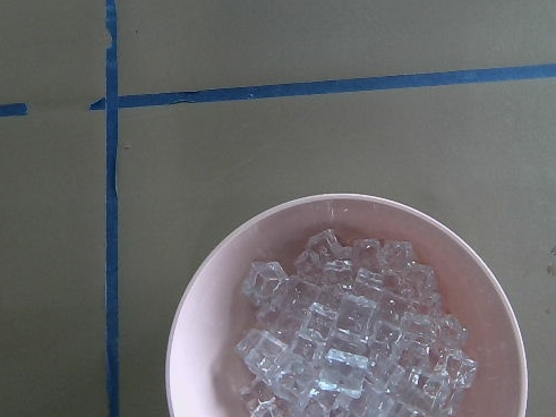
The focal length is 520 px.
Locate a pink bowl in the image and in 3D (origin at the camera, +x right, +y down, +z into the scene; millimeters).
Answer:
(196,308), at (-50, 61, 325)

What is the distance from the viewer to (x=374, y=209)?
0.31 m

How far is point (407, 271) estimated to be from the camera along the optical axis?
35.2cm

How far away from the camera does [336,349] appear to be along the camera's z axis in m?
0.34

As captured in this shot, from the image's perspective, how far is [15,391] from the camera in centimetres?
42.4

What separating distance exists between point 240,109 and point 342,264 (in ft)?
0.49

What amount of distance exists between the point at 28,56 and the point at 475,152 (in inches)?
14.53

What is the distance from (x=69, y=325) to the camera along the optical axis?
1.383 feet

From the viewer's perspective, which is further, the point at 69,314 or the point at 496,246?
the point at 69,314

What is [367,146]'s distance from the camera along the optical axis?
1.310 ft

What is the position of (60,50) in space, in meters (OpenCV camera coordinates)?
(-0.179, -0.131, 0.438)

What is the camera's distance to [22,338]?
42.6 cm

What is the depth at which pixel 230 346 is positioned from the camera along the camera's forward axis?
0.37 metres

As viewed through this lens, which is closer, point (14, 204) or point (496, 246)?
point (496, 246)

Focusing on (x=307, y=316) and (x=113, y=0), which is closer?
(x=307, y=316)

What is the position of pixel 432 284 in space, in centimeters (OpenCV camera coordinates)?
(10.5, 5.2, 35.3)

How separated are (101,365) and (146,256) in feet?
0.29

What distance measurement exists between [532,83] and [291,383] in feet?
0.92

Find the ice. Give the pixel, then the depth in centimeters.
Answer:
[349,365], 32.8 centimeters
